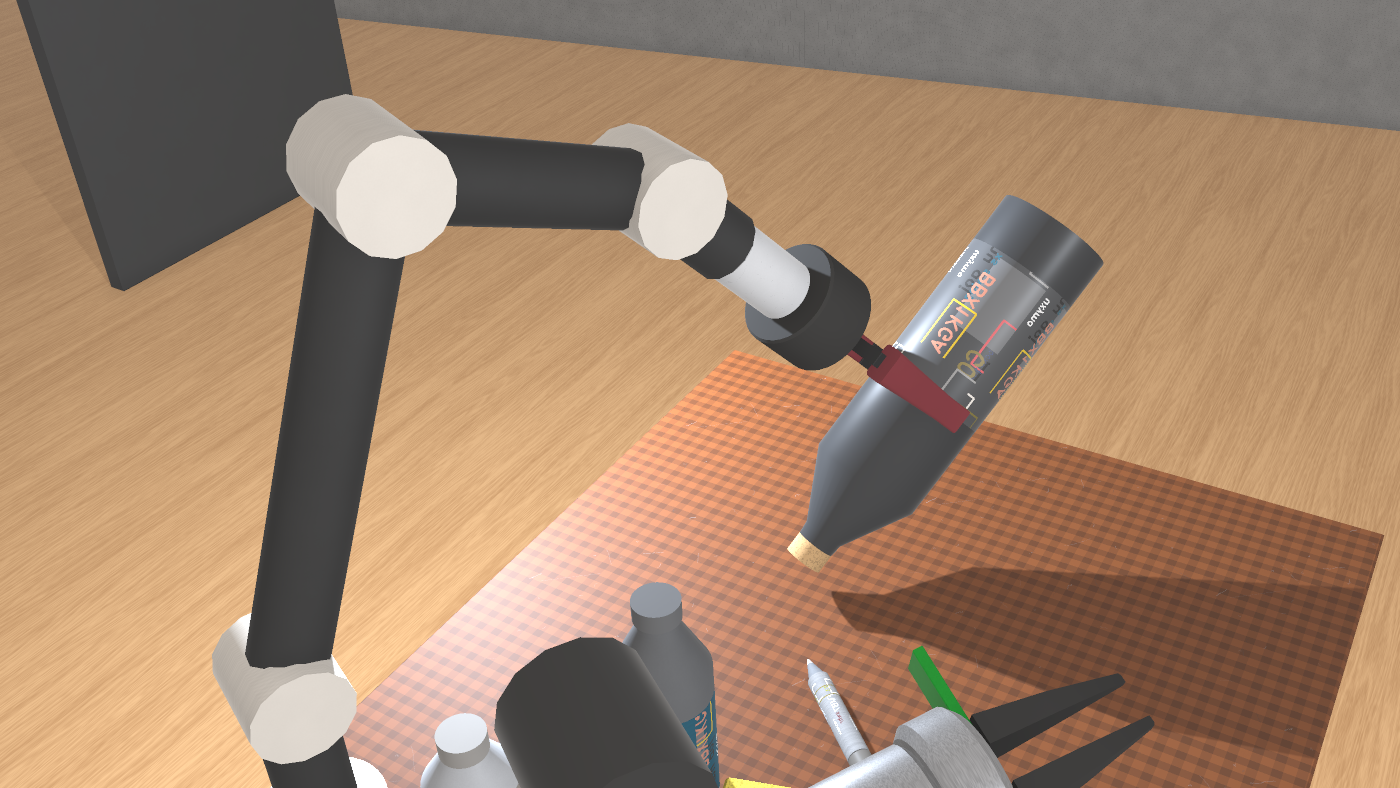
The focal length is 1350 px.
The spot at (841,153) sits 3.39 m from the camera.
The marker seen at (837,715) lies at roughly 0.91 m from the camera.
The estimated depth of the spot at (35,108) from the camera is 3.90 m.
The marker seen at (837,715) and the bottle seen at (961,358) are 0.27 m apart.
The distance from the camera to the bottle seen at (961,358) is 0.97 m.
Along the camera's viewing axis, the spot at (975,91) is 3.69 m out.
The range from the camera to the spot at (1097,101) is 3.60 m.
